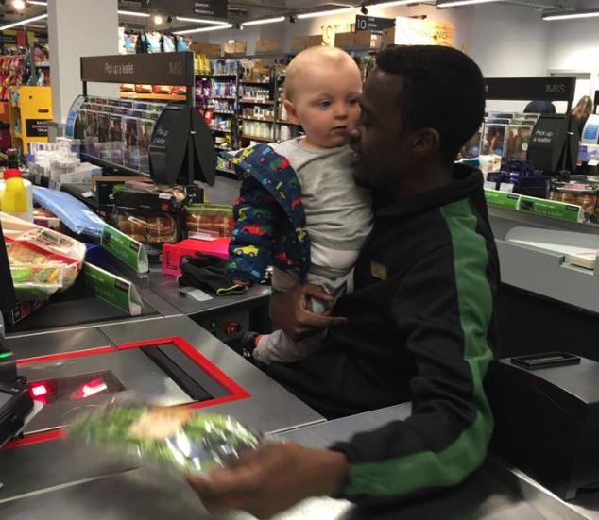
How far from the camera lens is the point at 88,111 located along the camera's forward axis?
14.0ft

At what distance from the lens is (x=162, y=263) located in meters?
2.36

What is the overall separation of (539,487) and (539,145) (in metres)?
3.60

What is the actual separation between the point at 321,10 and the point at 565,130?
1009 cm

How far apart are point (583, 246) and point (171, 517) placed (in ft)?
8.98

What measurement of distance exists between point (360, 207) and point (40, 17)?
1575 cm

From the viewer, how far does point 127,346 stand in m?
1.65

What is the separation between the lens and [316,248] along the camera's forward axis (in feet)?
4.81

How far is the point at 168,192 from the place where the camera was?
8.56 feet

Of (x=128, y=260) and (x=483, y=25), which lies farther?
(x=483, y=25)

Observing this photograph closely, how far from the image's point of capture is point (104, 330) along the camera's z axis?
5.76 ft

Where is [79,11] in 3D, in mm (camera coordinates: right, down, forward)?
(-1981, -2240, 5633)

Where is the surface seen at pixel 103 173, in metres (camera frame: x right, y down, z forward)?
(-1.26, -0.56, 4.00)

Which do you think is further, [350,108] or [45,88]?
[45,88]

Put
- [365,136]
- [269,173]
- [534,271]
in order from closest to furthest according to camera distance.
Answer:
[365,136], [269,173], [534,271]

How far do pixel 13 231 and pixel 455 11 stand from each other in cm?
1220

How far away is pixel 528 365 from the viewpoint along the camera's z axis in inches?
40.7

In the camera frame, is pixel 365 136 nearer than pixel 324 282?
Yes

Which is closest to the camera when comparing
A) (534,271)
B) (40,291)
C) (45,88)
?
(40,291)

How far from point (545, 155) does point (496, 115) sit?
78cm

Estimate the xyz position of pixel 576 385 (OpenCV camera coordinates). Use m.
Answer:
(0.42, 0.19, 0.95)

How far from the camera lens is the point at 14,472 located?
41.3 inches

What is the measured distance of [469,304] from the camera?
3.39 ft
